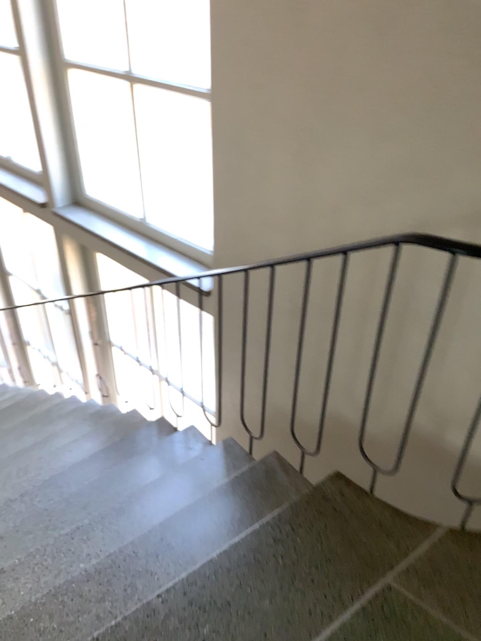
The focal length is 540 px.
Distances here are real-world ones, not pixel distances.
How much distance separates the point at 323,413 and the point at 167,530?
691 mm

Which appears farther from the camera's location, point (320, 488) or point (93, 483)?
point (93, 483)

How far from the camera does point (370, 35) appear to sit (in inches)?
64.6

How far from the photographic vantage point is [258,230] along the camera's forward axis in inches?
91.5

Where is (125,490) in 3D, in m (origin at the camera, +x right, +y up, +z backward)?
(-0.48, -0.75, -2.26)

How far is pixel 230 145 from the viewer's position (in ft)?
7.32

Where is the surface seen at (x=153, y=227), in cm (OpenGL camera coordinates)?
(-53, 52, -326)

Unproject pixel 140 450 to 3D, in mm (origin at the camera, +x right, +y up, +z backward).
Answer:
(-493, -682, -2666)

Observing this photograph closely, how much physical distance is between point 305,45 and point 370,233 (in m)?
0.67

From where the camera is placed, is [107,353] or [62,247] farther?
[62,247]

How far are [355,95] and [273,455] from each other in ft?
4.69

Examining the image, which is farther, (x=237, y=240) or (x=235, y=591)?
(x=237, y=240)

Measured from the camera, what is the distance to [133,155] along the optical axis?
3092 millimetres

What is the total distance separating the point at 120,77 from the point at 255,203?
125 cm

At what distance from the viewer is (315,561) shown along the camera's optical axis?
156 centimetres

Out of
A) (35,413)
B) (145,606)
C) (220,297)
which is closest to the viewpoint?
(145,606)

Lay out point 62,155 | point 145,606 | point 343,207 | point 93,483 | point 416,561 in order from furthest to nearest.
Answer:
point 62,155
point 93,483
point 343,207
point 416,561
point 145,606

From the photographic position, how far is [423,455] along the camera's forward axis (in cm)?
215

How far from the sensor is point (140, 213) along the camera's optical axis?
3.29m

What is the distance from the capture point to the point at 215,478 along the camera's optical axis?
2.20 m

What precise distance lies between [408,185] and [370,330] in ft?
1.96

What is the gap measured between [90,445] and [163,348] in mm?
659

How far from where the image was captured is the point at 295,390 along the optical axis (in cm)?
258
